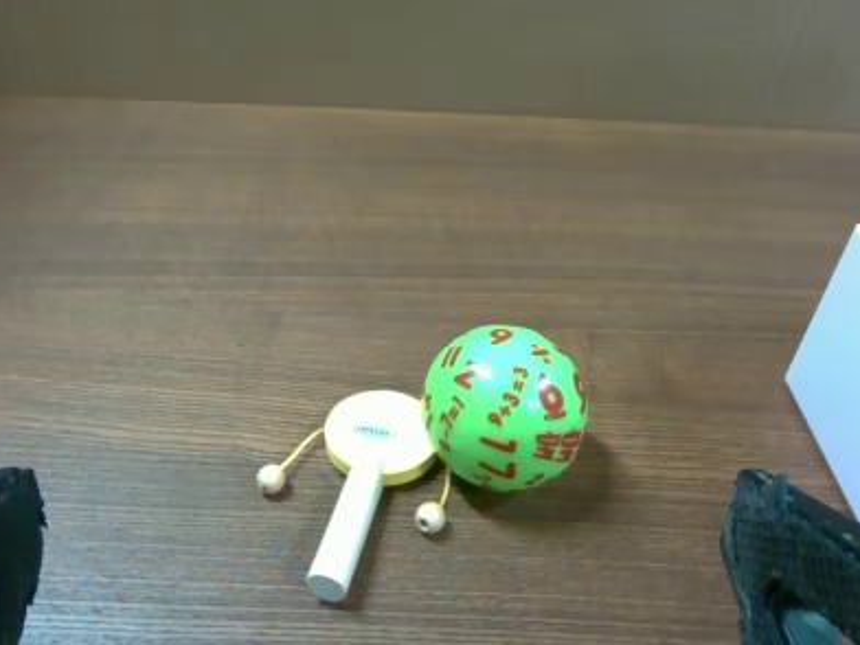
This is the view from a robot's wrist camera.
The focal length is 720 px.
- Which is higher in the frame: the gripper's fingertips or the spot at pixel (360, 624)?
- The gripper's fingertips.
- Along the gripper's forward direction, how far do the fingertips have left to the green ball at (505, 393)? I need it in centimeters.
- 14.2 cm.
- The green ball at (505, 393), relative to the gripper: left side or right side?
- Right.
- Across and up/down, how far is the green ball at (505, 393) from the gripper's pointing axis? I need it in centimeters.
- Right by 4.4 cm; down by 9.0 cm.
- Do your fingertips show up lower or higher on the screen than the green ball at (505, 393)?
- Lower.
